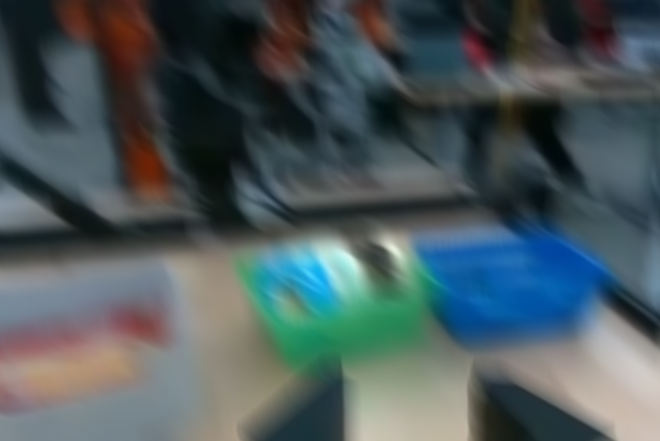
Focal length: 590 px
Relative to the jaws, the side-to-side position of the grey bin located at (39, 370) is 226 millimetres left.
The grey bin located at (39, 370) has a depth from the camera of 402 millimetres.
